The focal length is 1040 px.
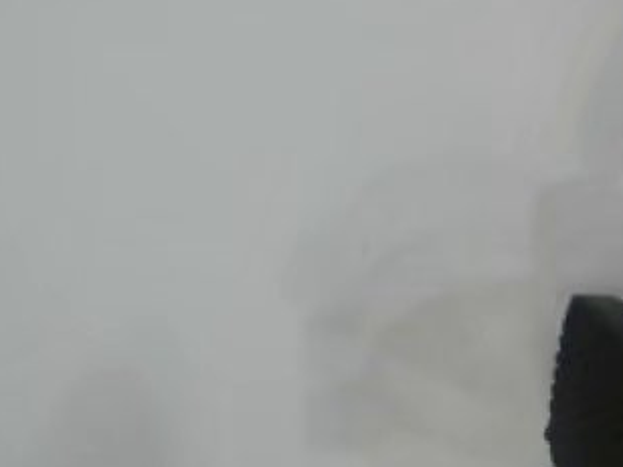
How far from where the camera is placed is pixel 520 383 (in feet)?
0.879

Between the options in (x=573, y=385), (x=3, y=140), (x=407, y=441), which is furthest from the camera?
(x=3, y=140)

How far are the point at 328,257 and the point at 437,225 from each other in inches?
1.30

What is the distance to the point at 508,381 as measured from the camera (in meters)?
0.269

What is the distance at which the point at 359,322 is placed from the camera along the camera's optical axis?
288mm

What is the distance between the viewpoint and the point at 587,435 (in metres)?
0.119

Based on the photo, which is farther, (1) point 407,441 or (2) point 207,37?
(2) point 207,37

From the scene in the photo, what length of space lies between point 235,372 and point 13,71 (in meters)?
0.172

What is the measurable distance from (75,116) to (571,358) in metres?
0.273

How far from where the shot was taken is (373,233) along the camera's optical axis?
30.8 centimetres

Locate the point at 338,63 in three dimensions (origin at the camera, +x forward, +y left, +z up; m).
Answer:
(0.361, -0.010, 0.059)

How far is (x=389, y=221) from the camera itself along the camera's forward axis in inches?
12.20

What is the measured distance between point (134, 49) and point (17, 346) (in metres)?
0.135

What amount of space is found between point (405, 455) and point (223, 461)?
45 millimetres

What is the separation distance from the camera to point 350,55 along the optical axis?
364mm

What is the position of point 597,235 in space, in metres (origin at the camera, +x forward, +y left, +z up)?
(0.295, -0.078, 0.000)

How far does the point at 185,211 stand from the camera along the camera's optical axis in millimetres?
325

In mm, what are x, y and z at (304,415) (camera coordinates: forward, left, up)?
(272, 2, -46)

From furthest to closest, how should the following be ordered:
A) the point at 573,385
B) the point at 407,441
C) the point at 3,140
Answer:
the point at 3,140 → the point at 407,441 → the point at 573,385

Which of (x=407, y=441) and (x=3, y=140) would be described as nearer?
(x=407, y=441)

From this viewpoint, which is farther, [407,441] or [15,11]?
[15,11]

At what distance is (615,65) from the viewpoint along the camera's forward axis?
0.340 meters

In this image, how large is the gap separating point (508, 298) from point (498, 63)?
0.320 feet
